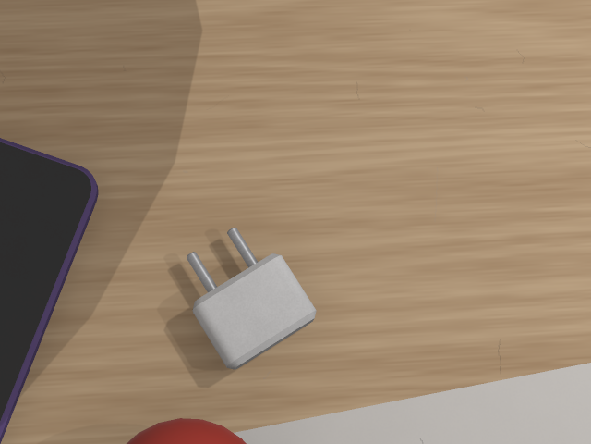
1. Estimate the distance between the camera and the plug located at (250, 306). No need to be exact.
16 inches
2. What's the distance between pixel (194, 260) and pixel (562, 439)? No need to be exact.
6 inches
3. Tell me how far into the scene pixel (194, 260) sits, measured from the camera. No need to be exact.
17 inches
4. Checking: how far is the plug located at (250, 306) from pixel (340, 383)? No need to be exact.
2 inches
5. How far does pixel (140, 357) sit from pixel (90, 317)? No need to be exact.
1 inch
